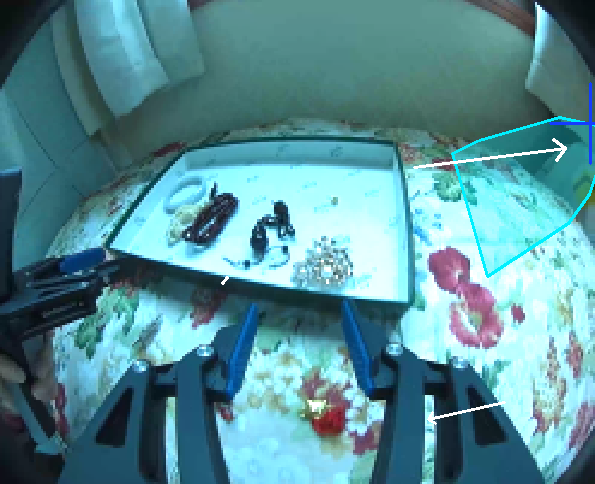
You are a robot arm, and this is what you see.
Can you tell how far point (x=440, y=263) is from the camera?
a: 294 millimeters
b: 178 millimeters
b: 178 millimeters
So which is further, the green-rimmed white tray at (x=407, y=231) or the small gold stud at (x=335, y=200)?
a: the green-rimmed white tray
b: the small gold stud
b: the small gold stud
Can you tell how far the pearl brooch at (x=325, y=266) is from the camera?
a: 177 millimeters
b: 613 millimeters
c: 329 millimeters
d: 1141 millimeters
a: 177 millimeters
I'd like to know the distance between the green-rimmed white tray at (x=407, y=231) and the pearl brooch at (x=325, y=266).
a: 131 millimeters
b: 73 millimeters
b: 73 millimeters
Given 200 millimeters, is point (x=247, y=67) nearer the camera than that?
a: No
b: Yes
a: No
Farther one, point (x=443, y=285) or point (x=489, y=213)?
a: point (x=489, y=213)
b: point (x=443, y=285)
a: point (x=489, y=213)
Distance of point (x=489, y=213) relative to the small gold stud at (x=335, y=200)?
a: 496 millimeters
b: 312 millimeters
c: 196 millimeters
c: 196 millimeters
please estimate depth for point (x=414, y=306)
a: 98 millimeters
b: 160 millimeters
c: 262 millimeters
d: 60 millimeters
b: 160 millimeters
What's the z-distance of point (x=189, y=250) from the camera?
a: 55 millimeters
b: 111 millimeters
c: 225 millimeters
c: 225 millimeters
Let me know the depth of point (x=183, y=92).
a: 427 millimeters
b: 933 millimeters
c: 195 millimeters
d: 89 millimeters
a: 427 millimeters
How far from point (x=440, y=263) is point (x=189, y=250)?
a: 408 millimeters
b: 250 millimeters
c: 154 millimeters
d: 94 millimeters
b: 250 millimeters
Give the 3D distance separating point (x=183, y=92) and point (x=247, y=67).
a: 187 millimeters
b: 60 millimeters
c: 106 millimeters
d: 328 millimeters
a: 187 millimeters
